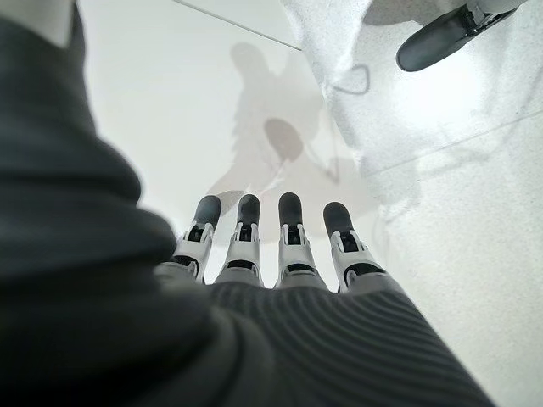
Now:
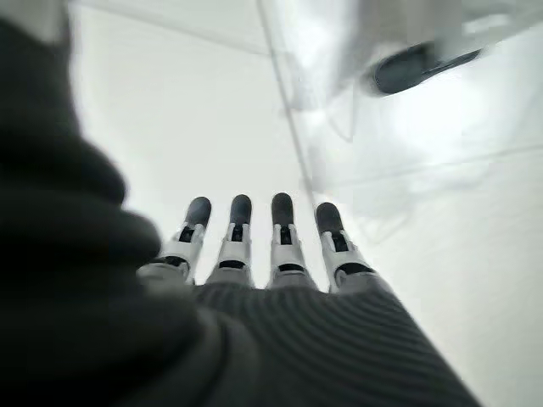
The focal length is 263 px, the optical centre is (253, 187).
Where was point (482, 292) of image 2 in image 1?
[541, 254]
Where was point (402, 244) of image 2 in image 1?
[450, 221]
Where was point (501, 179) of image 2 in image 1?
[539, 136]
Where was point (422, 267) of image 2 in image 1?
[474, 240]
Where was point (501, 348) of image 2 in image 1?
out of view
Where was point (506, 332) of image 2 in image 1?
out of view
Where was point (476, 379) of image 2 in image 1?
out of view
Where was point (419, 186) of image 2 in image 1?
[458, 159]
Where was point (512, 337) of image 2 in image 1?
out of view
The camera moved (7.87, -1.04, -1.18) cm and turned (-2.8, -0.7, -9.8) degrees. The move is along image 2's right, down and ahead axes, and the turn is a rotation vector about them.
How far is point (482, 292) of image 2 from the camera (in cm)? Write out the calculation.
In image 1: (541, 254)
Lens distortion: too large to triangulate
Estimated depth ≈ 51.6 cm
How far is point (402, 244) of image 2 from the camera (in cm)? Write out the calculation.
In image 1: (450, 221)
Lens distortion: too large to triangulate
Estimated depth ≈ 55.7 cm
